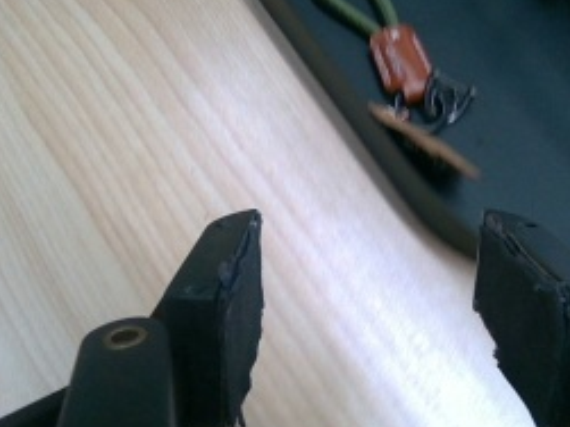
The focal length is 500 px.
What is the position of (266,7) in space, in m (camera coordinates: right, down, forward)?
(-0.009, -0.109, 0.265)

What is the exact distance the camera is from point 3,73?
258mm

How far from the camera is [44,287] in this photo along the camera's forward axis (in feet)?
0.723

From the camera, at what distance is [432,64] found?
24.8 centimetres

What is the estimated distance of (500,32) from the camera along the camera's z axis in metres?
0.257

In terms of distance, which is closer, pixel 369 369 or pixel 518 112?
pixel 369 369

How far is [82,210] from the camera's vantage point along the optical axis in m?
0.232

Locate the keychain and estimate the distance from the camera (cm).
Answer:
[398, 57], 24.1 cm

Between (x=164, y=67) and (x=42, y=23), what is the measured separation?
71 millimetres

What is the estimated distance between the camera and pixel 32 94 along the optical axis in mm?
254

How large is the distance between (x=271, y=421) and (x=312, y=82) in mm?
160

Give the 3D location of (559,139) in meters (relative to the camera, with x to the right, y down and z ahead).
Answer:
(0.137, -0.037, 0.234)

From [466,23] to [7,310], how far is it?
26.2 centimetres

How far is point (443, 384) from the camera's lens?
0.654ft

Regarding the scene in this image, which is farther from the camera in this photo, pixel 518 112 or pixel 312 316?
pixel 518 112

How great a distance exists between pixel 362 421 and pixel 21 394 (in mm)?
137

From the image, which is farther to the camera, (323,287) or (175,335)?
(323,287)

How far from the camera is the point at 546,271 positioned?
7.3 centimetres
